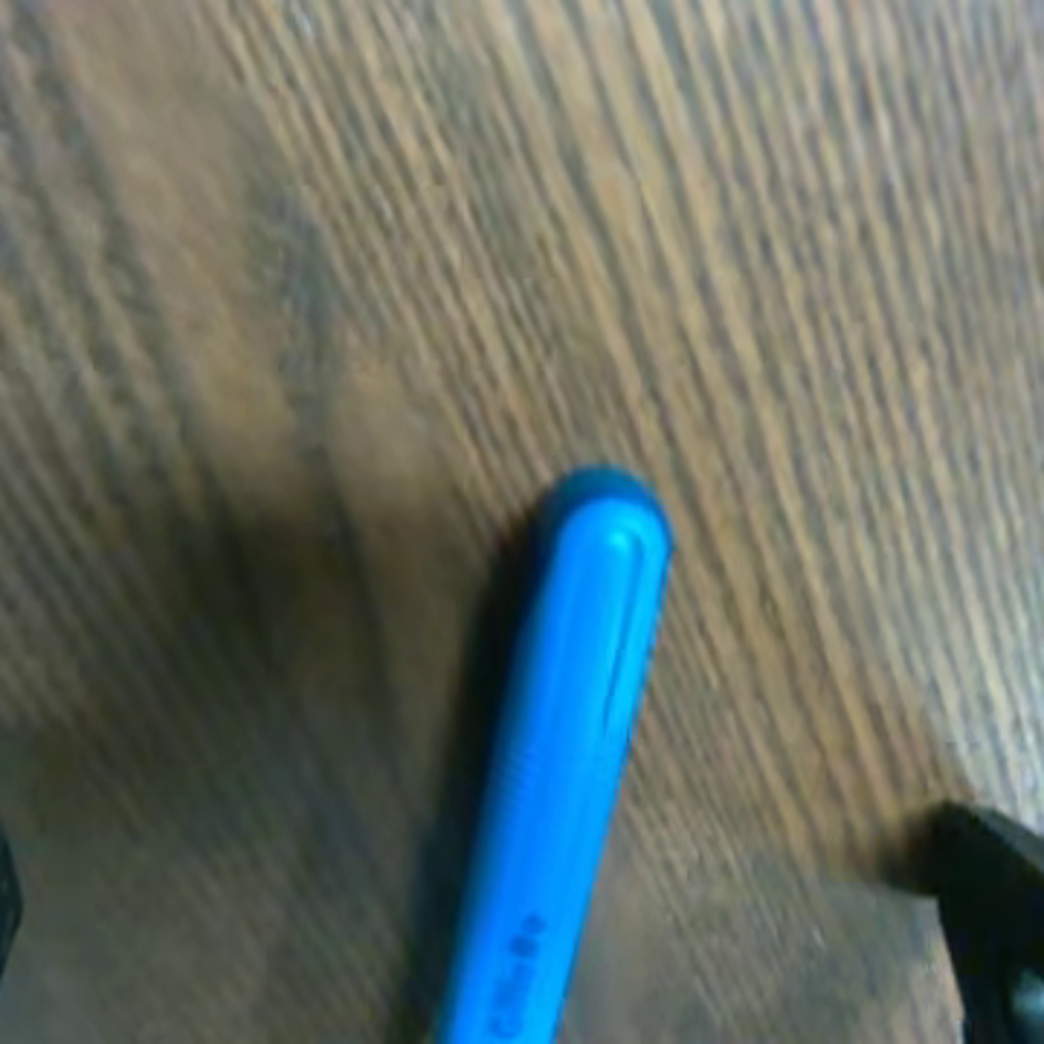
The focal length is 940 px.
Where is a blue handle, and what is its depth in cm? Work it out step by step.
Location: (558, 726)
Edges: (484, 746), (623, 777)
Span in the image = sqrt((623 - 484)^2 + (777 - 746)^2) = 142 px
True span ≈ 1.3 cm
Depth = focal length * true span / span in the image = 940 * 1.3 / 142 = 8.6 cm
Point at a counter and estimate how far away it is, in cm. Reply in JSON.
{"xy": [987, 349], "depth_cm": 7.7}
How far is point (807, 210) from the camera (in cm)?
7.3
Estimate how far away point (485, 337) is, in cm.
7.9
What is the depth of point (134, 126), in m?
0.073
